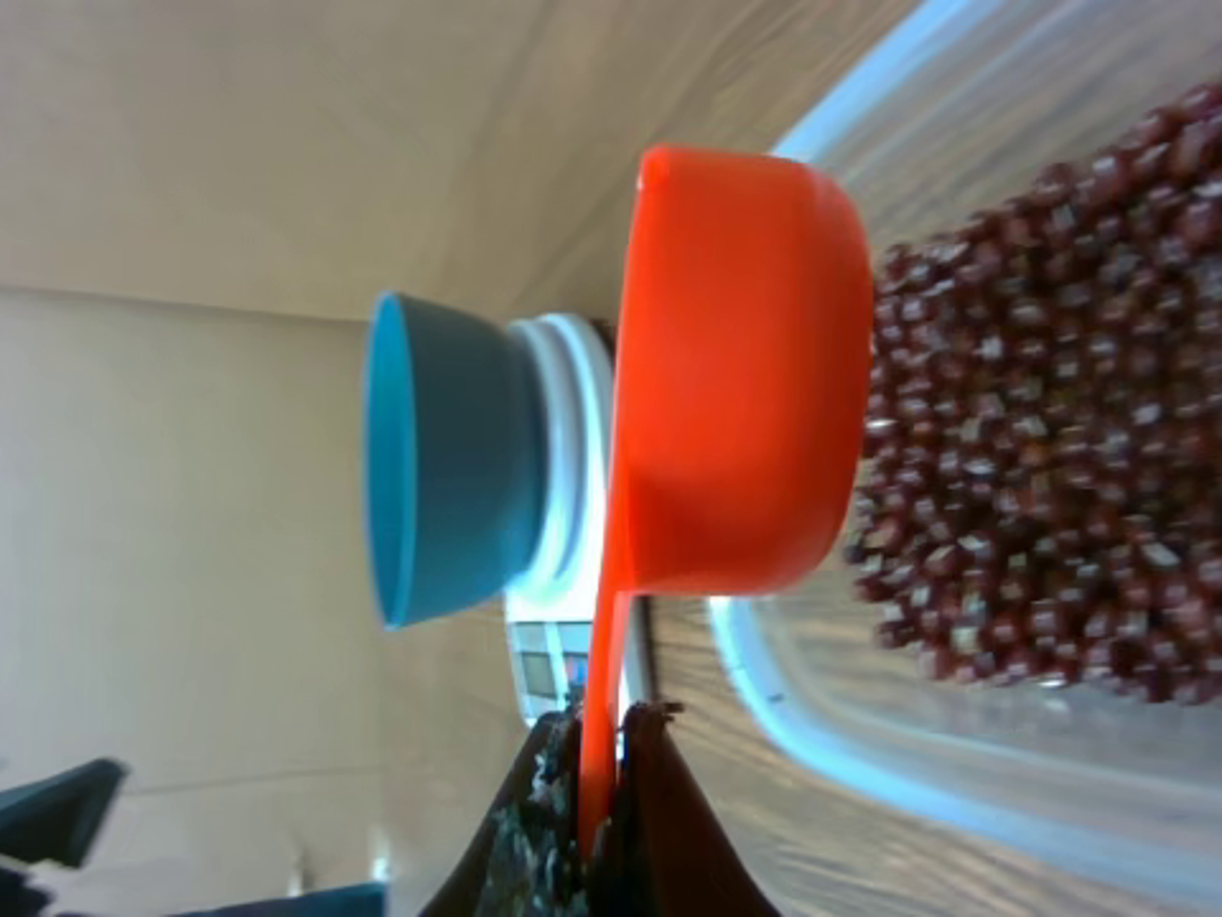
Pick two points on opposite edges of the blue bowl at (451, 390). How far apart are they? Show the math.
True size ≈ 13.8 cm
Opposite edges: (454, 312), (454, 610)
Size in the image = 610 - 312 = 298 px
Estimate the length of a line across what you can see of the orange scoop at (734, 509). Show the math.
True size ≈ 2.8 cm
Opposite edges: (608, 498), (842, 520)
Size in the image = √((842 - 608)² + (520 - 498)²) = 235 px
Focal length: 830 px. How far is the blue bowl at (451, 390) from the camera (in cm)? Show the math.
Depth = focal length · true size / size in the image = 830 · 13.8 / 298 = 38.4 cm
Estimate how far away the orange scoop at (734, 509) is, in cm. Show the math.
Depth = focal length · true size / size in the image = 830 · 2.8 / 235 = 9.9 cm
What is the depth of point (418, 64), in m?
0.582
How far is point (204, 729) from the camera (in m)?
1.076
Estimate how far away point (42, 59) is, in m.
0.560
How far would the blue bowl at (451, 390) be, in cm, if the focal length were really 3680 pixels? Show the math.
Depth = focal length · true size / size in the image = 3680 · 13.8 / 298 = 170.4 cm
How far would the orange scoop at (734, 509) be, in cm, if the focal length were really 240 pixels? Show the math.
Depth = focal length · true size / size in the image = 240 · 2.8 / 235 = 2.9 cm
